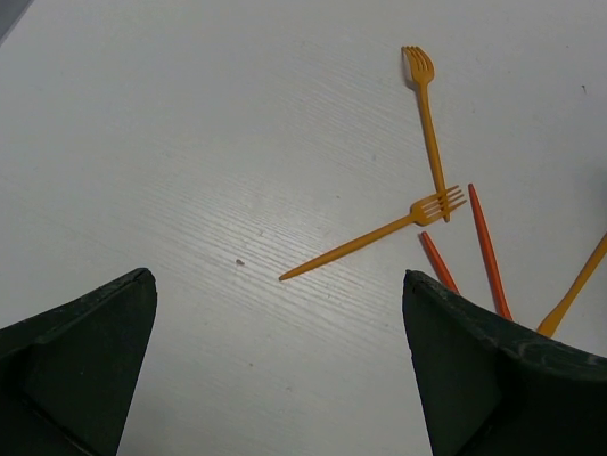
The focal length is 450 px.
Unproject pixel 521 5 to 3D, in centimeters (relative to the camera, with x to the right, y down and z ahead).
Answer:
(23.4, -23.9, 48.2)

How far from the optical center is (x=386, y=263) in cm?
38.0

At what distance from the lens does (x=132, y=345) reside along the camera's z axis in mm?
128

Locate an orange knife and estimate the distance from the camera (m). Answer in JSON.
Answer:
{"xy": [587, 276], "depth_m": 0.419}

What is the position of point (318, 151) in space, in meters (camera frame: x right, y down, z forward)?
(0.013, -0.067, 0.391)

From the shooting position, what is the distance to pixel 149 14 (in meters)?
0.39

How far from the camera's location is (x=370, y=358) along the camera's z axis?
0.36 m

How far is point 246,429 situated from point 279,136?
0.775 ft

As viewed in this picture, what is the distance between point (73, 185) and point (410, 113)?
299 millimetres

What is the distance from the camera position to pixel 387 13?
0.44 meters

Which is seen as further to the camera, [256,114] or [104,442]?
[256,114]

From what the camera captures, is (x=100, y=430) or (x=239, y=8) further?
(x=239, y=8)

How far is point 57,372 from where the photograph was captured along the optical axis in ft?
0.29

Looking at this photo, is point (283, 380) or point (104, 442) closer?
point (104, 442)

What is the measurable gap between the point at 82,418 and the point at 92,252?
0.26m

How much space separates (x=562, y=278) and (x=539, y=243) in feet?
0.12

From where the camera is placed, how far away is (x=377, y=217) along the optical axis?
1.274 ft

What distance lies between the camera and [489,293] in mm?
395
